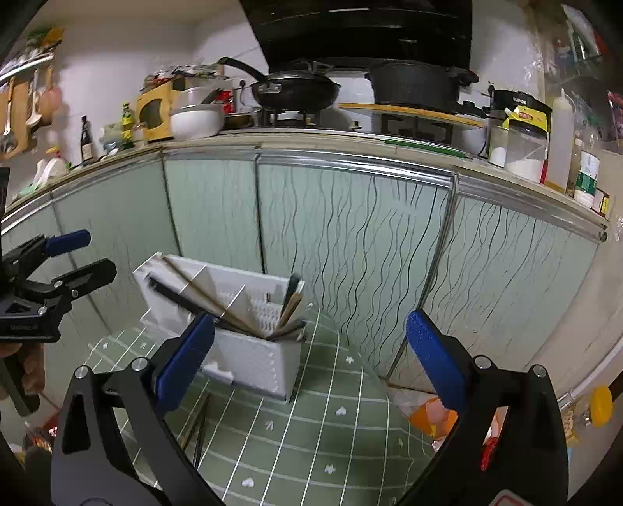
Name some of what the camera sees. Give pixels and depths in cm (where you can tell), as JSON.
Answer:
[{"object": "caddy", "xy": [195, 288]}, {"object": "green tiled mat", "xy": [331, 428], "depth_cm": 27.2}]

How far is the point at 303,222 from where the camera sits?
571 millimetres

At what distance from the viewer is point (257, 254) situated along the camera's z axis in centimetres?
69.3

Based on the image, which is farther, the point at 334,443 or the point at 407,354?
the point at 407,354

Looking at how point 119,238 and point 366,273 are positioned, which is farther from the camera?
point 119,238

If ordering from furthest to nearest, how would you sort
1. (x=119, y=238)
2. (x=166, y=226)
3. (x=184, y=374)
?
(x=166, y=226), (x=119, y=238), (x=184, y=374)

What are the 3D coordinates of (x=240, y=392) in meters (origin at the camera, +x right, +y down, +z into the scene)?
(-0.107, 0.225, 0.316)

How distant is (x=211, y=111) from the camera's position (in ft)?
2.02

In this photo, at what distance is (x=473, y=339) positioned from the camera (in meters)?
0.47

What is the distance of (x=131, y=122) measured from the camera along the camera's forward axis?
884 mm

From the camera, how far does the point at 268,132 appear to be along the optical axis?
1.944ft

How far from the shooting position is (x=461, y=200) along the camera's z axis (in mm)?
372

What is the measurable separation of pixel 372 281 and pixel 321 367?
0.26 meters

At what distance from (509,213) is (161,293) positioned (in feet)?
1.79

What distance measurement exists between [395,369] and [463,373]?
2.310ft

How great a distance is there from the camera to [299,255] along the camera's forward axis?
625 millimetres

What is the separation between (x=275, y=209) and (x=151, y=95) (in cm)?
99.8

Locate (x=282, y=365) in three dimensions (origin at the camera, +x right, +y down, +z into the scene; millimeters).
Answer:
(-29, 130, 243)
